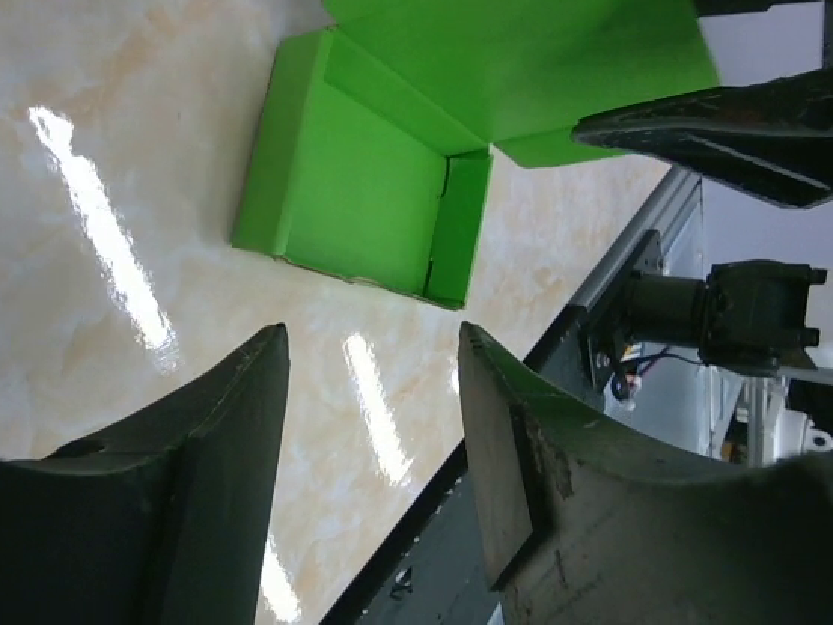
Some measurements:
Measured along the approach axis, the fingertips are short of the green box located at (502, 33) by 0.108 m.
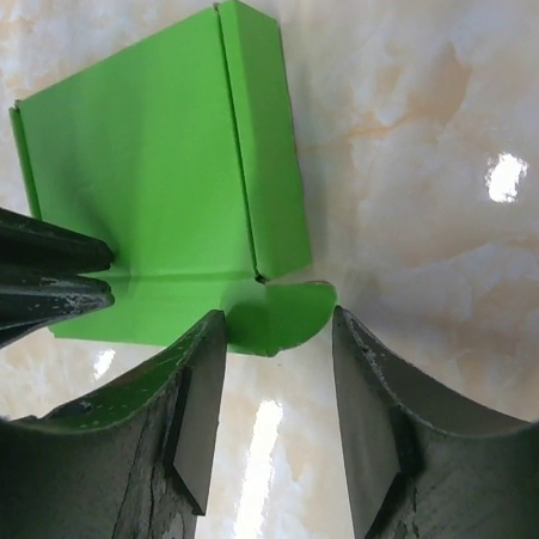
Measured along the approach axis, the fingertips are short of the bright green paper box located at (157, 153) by 0.046 m.
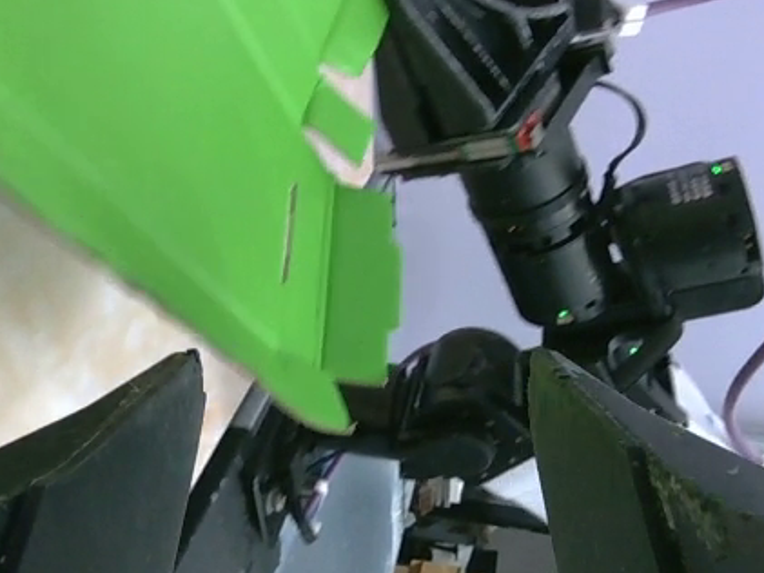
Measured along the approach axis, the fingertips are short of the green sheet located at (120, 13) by 0.060 m.
